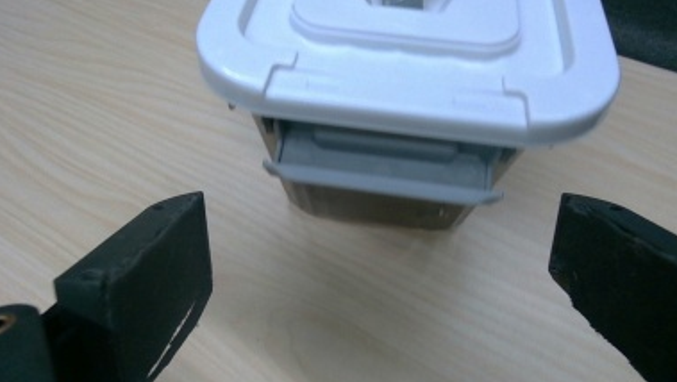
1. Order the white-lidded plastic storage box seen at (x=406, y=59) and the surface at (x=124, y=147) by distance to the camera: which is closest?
The closer one is the white-lidded plastic storage box seen at (x=406, y=59).
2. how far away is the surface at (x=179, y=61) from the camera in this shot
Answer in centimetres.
It's roughly 35 centimetres from the lens.
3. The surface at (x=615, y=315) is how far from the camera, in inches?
I'd say 3 inches.
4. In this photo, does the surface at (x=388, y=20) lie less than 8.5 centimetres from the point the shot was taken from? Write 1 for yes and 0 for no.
0
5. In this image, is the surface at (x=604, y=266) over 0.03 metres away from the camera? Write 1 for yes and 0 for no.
1
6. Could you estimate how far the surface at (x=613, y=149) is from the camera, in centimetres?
Somewhere near 29 centimetres.
